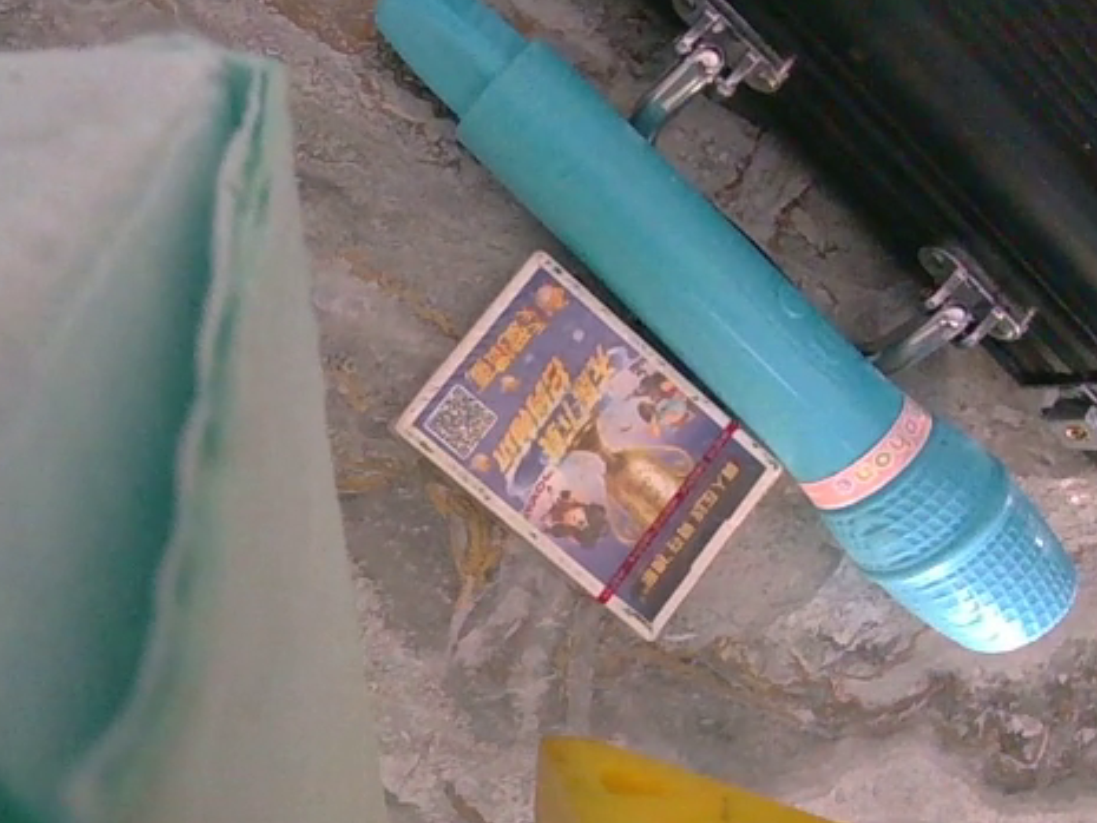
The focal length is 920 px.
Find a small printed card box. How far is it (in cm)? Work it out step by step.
Position in the image: (586, 446)
Edge pixels: (465, 338), (718, 550)
Span in the image = sqrt((718 - 465)^2 + (550 - 338)^2) = 330 px
Physical span ≈ 8.7 cm
Depth = focal length * physical span / span in the image = 920 * 8.7 / 330 = 24.3 cm
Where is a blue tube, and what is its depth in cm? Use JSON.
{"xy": [727, 324], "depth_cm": 22.9}
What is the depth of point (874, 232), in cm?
26.2
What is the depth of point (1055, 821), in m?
0.284
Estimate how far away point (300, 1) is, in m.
0.241
